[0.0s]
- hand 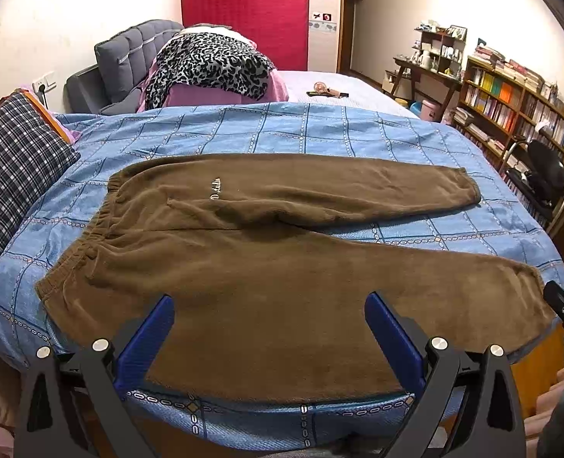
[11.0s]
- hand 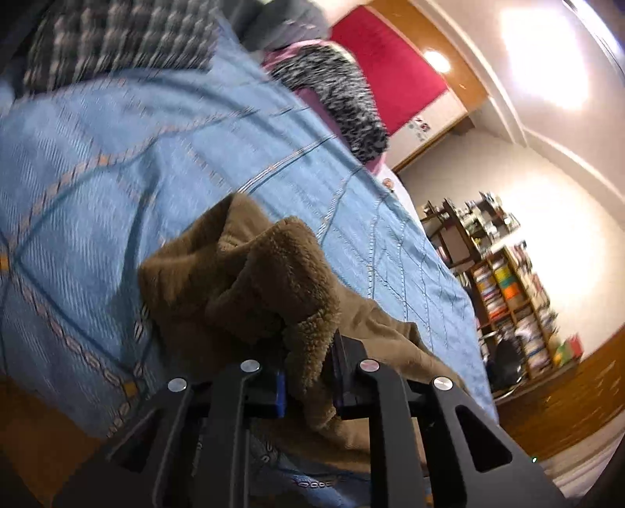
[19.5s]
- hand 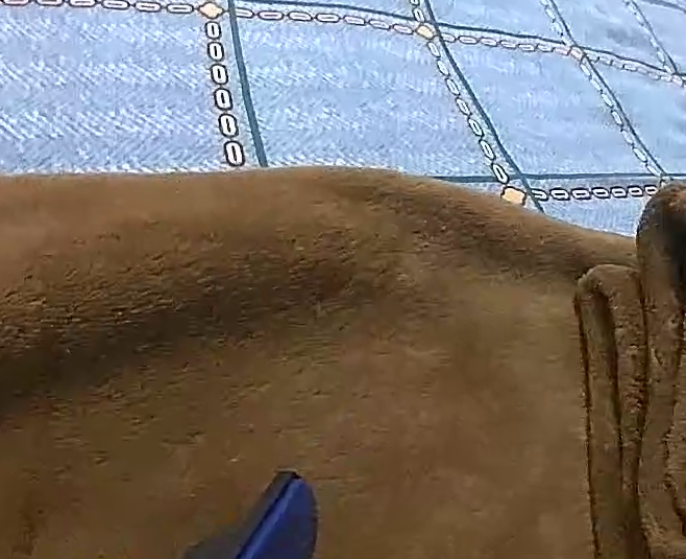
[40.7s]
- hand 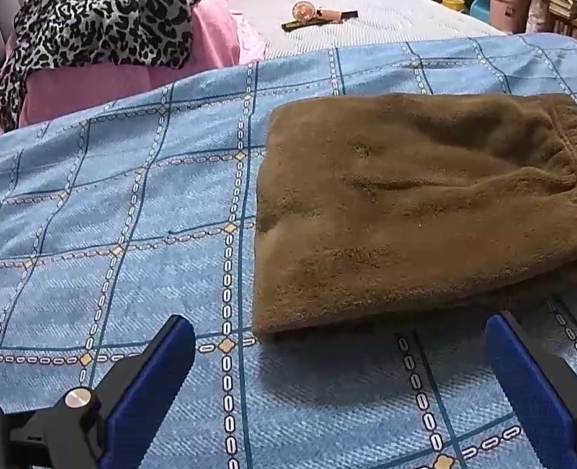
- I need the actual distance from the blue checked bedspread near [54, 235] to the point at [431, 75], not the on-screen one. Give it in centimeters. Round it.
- The blue checked bedspread near [54, 235] and the point at [431, 75] sit about 56cm from each other.
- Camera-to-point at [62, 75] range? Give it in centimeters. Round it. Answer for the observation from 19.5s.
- The photo places the point at [62, 75] at a depth of 23cm.
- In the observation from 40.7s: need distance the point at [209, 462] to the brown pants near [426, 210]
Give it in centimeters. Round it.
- Going straight from the point at [209, 462] to the brown pants near [426, 210] covers 23cm.
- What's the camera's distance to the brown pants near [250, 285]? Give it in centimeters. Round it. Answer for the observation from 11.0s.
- Along the camera's viewing axis, the brown pants near [250, 285] are 10cm out.
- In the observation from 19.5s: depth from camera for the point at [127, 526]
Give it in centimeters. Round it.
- Seen from the camera, the point at [127, 526] lies at a depth of 14cm.
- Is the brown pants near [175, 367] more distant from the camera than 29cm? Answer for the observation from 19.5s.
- no
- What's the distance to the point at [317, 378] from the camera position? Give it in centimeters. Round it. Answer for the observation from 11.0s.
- The distance between the camera and the point at [317, 378] comes out to 8cm.
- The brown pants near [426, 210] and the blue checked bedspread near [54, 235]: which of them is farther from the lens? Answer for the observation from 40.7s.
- Comparing how far the brown pants near [426, 210] and the blue checked bedspread near [54, 235] are from the camera, the farther is the blue checked bedspread.
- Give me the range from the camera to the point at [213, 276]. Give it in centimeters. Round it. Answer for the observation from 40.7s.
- Relative to the camera, the point at [213, 276] sits at a depth of 33cm.
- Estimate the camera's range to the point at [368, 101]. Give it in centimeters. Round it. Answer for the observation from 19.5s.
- Measured from the camera, the point at [368, 101] is 30cm away.
